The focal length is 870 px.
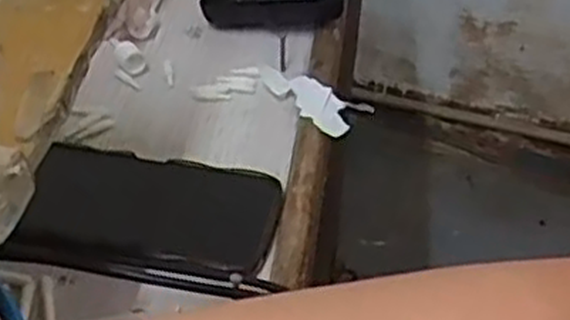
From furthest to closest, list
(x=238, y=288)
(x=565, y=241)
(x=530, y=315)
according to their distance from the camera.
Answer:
(x=565, y=241) > (x=238, y=288) > (x=530, y=315)

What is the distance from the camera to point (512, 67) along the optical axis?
1598 mm

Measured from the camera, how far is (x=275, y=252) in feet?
1.677

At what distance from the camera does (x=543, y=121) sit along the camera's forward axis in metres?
1.613

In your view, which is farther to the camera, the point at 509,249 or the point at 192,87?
the point at 509,249

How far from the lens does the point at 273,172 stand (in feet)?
1.842

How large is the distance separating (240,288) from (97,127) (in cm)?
19.2

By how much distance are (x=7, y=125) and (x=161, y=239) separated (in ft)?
0.713

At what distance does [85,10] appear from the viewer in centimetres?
44.5

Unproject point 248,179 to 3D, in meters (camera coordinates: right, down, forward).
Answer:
(-0.024, 0.013, 0.556)

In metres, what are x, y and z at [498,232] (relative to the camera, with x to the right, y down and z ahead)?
(0.374, 0.127, 1.540)

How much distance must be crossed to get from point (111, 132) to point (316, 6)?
0.203 m

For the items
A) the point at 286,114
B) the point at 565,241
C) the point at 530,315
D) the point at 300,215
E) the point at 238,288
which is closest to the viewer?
the point at 530,315

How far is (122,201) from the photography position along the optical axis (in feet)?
1.909

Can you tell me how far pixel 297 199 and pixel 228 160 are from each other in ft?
0.219

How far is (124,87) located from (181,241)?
0.420ft

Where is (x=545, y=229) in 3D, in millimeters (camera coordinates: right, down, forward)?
(470, 125, 1589)

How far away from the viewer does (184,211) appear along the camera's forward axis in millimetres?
577

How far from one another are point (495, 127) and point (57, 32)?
4.483 ft

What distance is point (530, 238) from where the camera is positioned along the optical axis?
62.25 inches

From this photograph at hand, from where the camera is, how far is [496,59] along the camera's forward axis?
161.5cm

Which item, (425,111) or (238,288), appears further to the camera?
(425,111)

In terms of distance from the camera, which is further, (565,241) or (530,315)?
(565,241)
